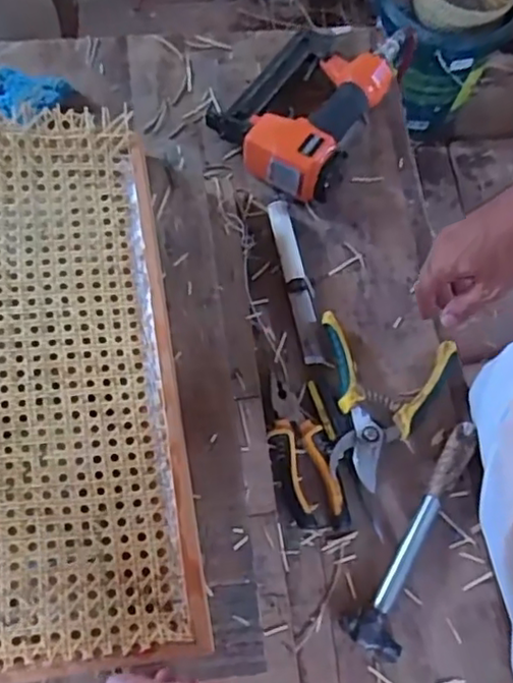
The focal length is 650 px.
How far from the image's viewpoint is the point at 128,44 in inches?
33.38

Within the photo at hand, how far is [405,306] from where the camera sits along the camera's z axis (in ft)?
2.40

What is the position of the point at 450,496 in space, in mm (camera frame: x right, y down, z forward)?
(189, 153, 638)

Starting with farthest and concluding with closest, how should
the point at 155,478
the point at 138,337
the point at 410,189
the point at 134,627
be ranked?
the point at 410,189, the point at 138,337, the point at 155,478, the point at 134,627

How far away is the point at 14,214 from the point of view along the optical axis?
576 mm

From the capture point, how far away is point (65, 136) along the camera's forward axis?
610 mm

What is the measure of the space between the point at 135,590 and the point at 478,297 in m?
0.39

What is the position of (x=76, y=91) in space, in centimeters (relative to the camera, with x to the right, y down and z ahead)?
(-21.1, -28.8, 77.0)

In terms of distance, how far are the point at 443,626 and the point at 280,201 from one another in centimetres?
47.0

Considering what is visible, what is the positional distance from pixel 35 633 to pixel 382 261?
525mm

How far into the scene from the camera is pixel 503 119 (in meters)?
2.01

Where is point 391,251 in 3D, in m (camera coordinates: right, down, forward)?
(0.150, -0.098, 0.758)

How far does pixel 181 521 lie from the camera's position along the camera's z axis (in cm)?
49.6

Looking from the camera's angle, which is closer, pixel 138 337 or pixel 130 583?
pixel 130 583

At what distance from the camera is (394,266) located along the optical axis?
0.74 metres

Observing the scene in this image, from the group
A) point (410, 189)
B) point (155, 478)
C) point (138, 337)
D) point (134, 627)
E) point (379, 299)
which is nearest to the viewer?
point (134, 627)

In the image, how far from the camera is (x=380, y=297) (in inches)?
28.63

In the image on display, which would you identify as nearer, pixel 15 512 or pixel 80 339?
pixel 15 512

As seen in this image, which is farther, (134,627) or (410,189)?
(410,189)

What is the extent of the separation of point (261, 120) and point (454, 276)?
292 millimetres

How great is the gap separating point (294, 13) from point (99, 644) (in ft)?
6.59

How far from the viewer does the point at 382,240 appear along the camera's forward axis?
76.5 centimetres

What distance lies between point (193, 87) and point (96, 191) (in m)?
0.28
